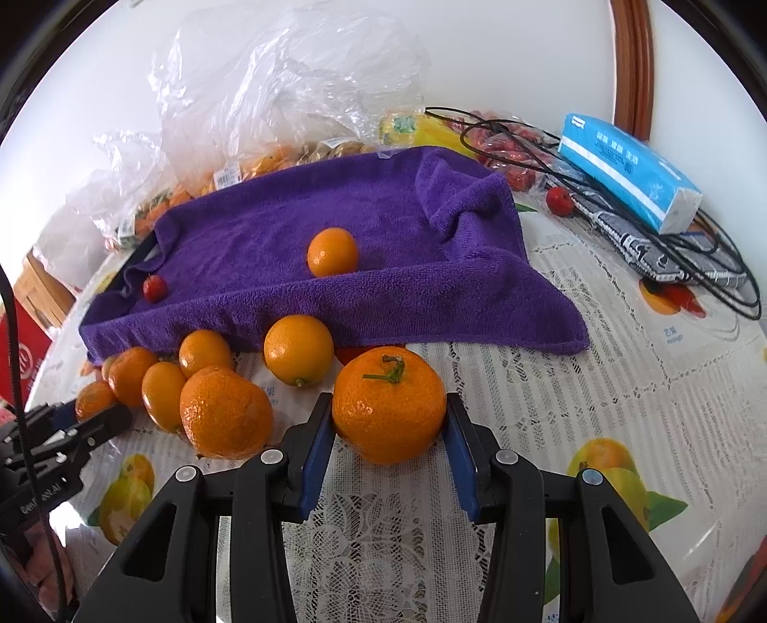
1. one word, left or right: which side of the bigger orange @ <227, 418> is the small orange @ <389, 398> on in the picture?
Right
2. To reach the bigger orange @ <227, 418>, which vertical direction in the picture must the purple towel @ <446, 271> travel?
Down
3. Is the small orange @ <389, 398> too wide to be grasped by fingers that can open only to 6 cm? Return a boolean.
False
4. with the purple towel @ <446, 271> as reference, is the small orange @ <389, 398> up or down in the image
Down
